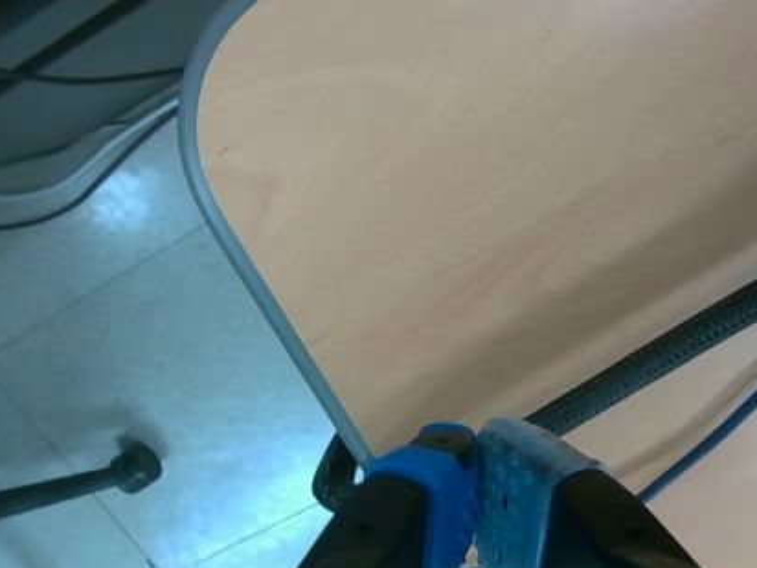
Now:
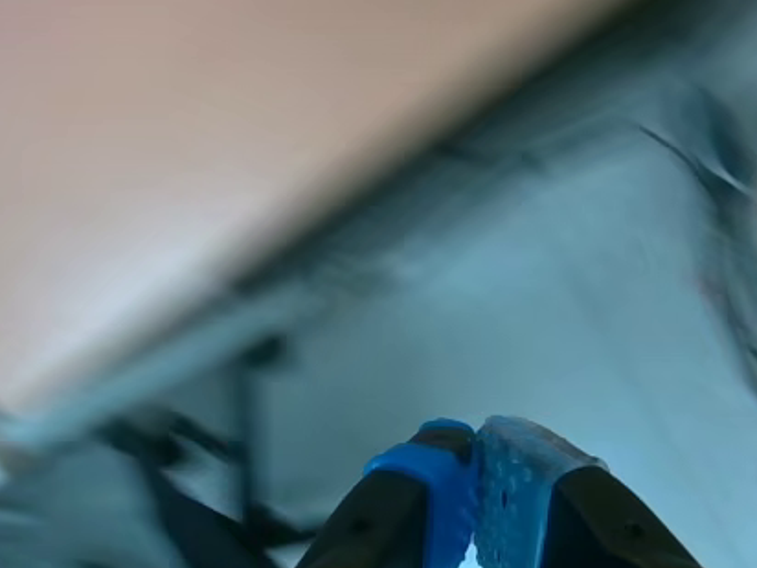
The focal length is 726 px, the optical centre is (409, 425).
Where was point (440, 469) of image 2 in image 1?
on the gripper
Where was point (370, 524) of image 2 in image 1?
on the gripper
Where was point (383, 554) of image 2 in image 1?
on the gripper
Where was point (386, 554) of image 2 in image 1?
on the gripper
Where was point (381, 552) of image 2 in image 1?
on the gripper
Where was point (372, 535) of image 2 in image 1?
on the gripper
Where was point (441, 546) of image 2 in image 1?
on the gripper
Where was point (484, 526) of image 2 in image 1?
on the gripper
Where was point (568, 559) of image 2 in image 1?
on the gripper
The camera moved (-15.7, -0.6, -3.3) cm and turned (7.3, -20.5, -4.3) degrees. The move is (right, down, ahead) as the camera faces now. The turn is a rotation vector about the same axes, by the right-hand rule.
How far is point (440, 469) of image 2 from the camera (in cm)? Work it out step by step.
Match in image 1: it moves with the camera, so can't triangulate
Depth by eye ≈ 10.7 cm
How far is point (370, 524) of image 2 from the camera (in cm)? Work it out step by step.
Match in image 1: it moves with the camera, so can't triangulate
Depth by eye ≈ 8.9 cm
